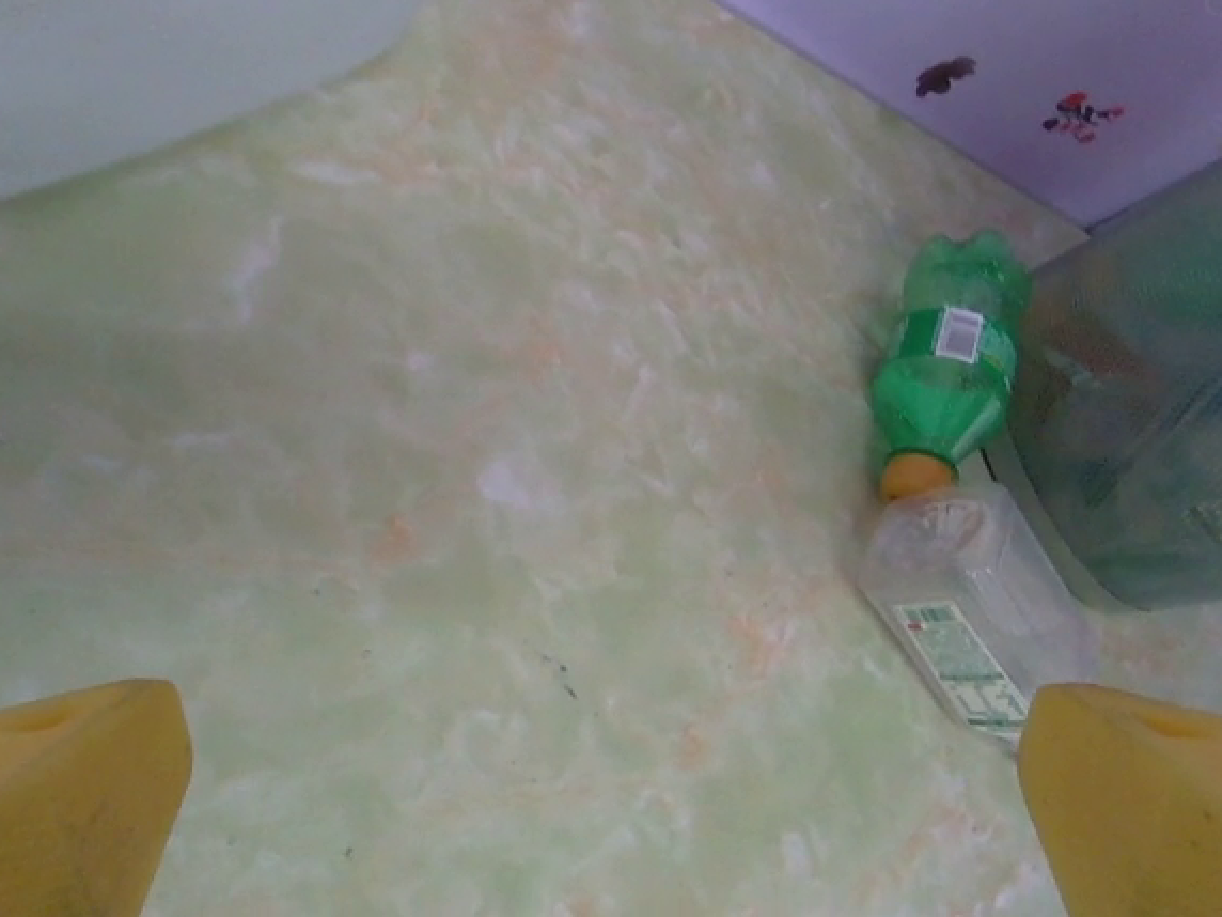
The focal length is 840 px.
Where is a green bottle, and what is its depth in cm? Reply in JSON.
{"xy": [941, 390], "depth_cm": 38.2}
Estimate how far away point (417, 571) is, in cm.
24.2
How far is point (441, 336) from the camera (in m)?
0.277
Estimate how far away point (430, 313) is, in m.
0.278
